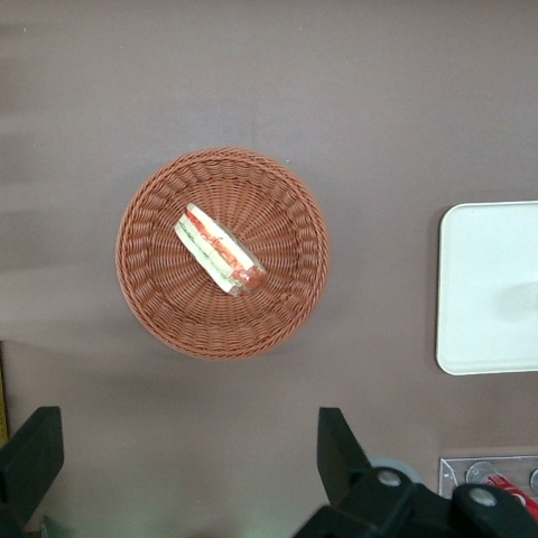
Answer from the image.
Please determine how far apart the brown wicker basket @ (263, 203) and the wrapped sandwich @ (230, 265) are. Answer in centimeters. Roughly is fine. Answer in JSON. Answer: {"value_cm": 11}
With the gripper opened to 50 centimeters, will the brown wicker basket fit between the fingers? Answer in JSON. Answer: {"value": true}
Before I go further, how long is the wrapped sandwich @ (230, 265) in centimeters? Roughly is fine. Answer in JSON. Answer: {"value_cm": 13}
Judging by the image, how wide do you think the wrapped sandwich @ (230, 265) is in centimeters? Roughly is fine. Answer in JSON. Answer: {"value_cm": 6}
